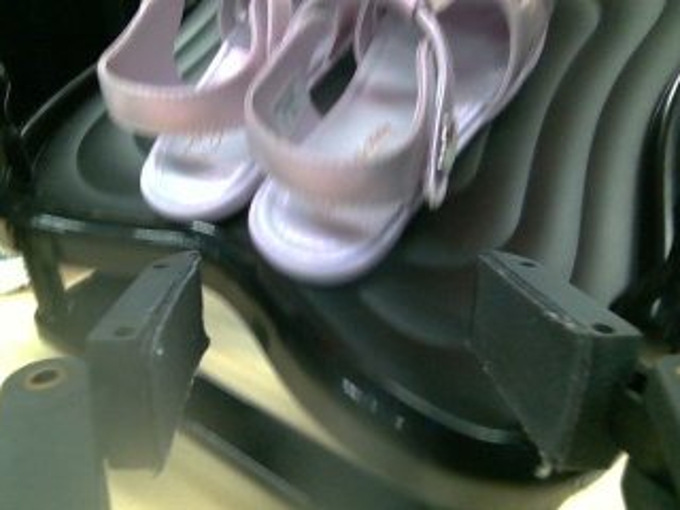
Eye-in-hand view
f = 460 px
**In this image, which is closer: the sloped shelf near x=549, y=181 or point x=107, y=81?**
Point x=107, y=81.

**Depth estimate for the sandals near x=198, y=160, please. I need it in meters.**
0.177 meters.

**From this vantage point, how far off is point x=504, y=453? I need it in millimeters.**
120 millimeters.

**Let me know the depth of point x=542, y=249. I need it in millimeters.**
164 millimeters.

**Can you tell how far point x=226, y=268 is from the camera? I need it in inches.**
6.4 inches.

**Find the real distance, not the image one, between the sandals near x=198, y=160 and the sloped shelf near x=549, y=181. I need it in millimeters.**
134 millimeters.

